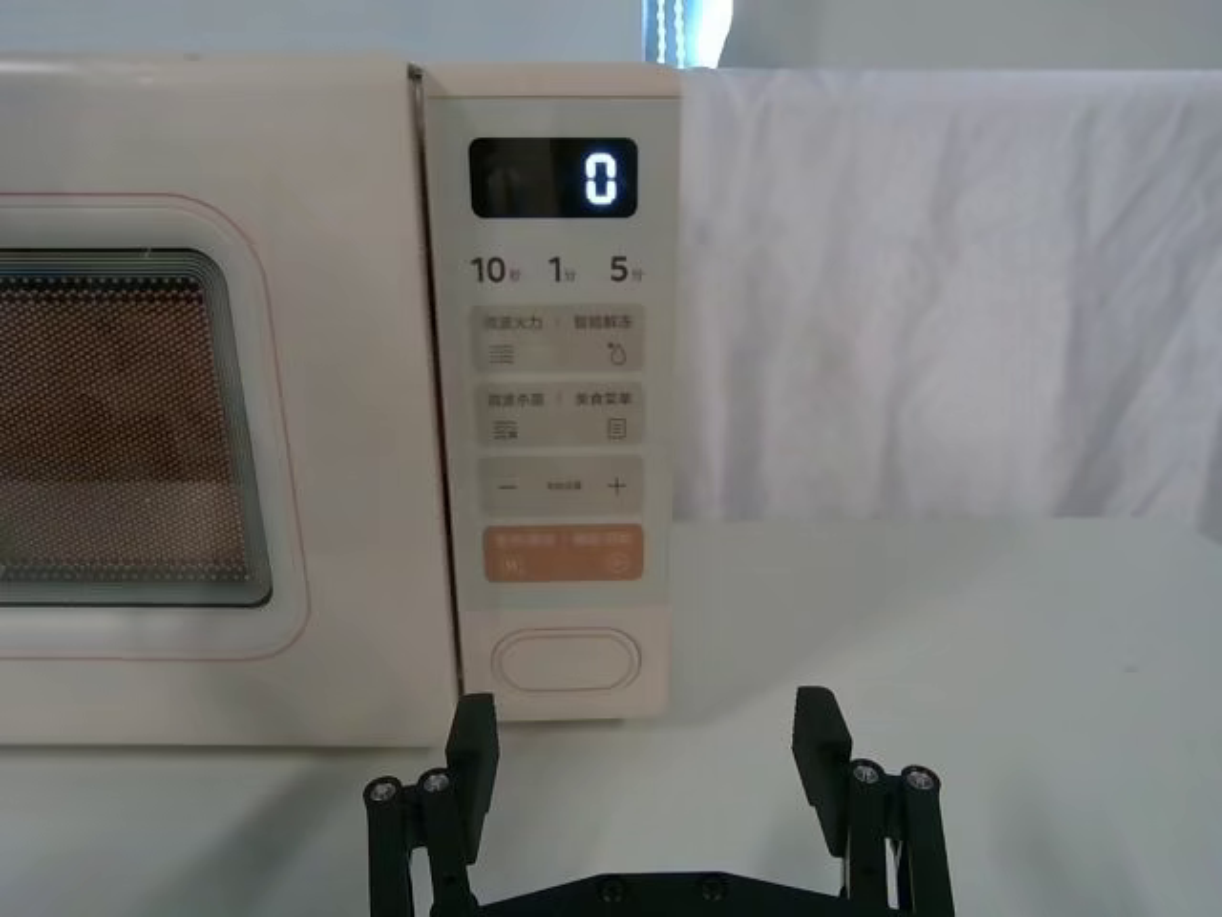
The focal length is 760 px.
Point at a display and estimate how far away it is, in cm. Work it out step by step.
Pixel: (524, 176)
Opposite edges: (472, 177), (636, 177)
Size in the image = 636 - 472 = 164 px
Real size: about 5.1 cm
Depth = focal length * real size / size in the image = 760 * 5.1 / 164 = 23.6 cm
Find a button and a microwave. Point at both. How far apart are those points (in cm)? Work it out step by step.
Button: pixel (531, 660), depth: about 29.2 cm
Microwave: pixel (337, 310), depth: about 24.7 cm
Offset in the image plane: about 14.0 cm
Depth offset = 29.2 - 24.7 = 4.5 cm
Straight-line distance = sqrt(offset in the image plane^2 + depth offset^2) = sqrt(14.0^2 + 4.5^2) = 14.7 cm
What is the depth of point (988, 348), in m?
0.579
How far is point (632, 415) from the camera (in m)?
0.262
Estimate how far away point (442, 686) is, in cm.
29.5
